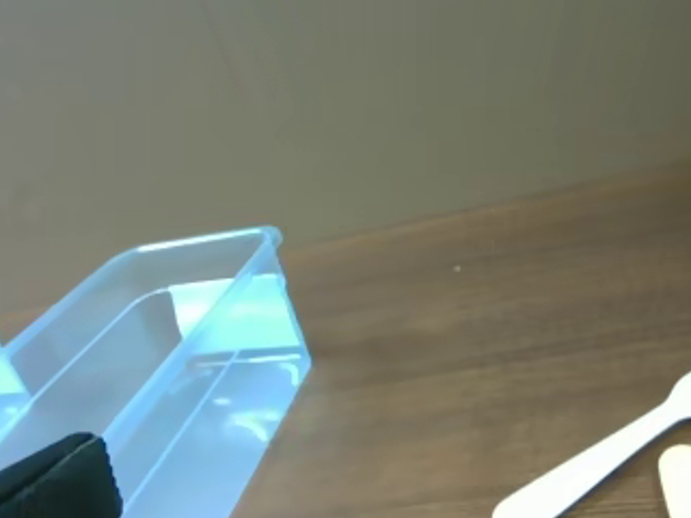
- the spot at (402,96) depth: 594 millimeters
- far object the spot at (130,175) vs the spot at (290,475): the spot at (130,175)
- nearest to cam (the spot at (448,484)|the spot at (376,162)): the spot at (448,484)
